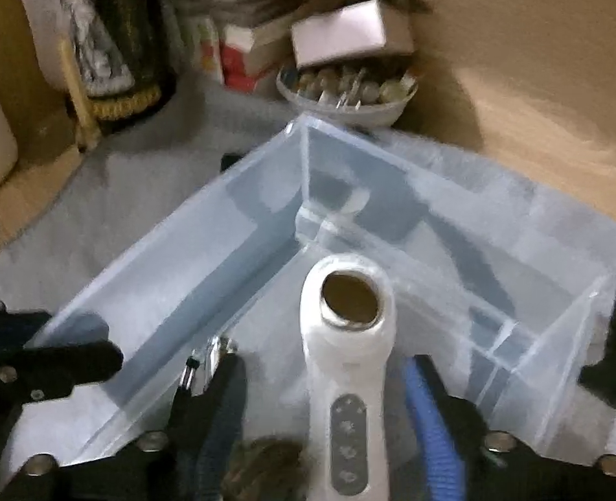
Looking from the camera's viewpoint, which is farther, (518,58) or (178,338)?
(518,58)

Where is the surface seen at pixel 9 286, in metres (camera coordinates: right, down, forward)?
(-0.209, 0.022, 0.221)

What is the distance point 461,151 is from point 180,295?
226mm

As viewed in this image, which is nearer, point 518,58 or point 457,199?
point 457,199

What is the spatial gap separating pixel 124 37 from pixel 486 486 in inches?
11.80

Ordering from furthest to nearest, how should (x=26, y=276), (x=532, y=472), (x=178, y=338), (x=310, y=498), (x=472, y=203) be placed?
1. (x=26, y=276)
2. (x=178, y=338)
3. (x=472, y=203)
4. (x=310, y=498)
5. (x=532, y=472)

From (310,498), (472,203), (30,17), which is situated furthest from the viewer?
(30,17)

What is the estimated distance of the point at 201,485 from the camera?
68 mm

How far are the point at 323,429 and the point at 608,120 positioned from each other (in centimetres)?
29.8

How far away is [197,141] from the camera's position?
294 mm

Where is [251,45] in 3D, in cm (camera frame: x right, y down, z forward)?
(-4.2, -15.0, 26.3)

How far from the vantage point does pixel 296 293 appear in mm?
218

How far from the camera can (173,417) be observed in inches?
6.66

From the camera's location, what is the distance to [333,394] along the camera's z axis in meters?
0.158

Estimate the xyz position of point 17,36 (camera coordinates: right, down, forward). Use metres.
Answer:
(-0.305, -0.227, 0.289)

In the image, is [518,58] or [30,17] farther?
[30,17]

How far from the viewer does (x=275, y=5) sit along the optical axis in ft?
0.831

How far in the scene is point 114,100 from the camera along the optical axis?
0.257 m

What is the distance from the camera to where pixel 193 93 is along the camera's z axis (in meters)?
0.297

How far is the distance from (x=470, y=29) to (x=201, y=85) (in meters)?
0.221

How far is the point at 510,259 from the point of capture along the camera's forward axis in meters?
0.162

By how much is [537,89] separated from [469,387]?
0.235m

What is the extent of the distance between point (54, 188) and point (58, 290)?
12.7 cm
